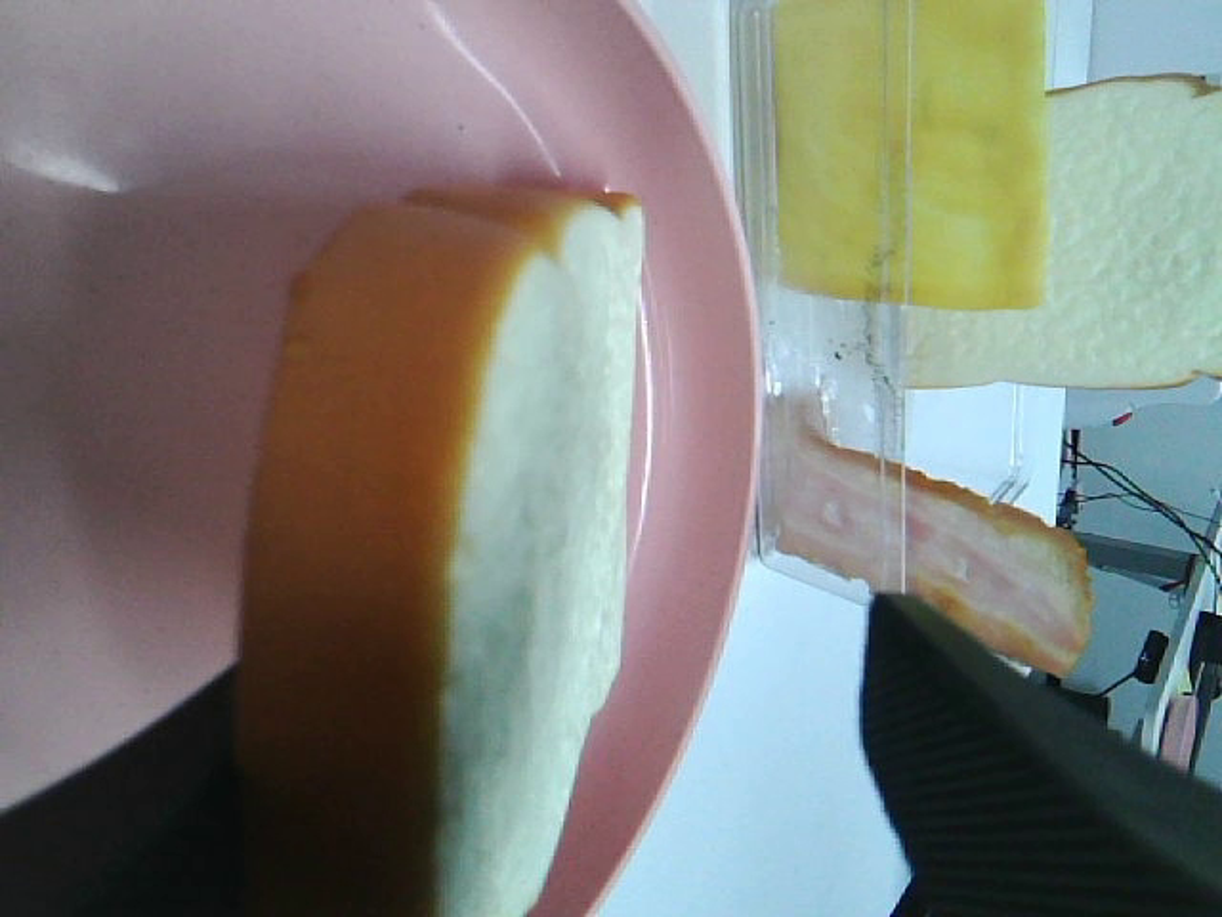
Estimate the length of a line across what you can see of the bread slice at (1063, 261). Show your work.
Physical size: about 9.8 cm
Endpoints: (1063, 92), (1063, 384)
Size in the image = 384 - 92 = 292 px
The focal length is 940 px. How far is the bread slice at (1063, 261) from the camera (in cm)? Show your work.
Depth = focal length * physical size / size in the image = 940 * 9.8 / 292 = 31.5 cm
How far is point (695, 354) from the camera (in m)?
0.226
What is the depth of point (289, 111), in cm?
15.2
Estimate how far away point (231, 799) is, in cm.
8.2
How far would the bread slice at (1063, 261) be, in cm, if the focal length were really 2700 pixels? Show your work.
Depth = focal length * physical size / size in the image = 2700 * 9.8 / 292 = 90.6 cm
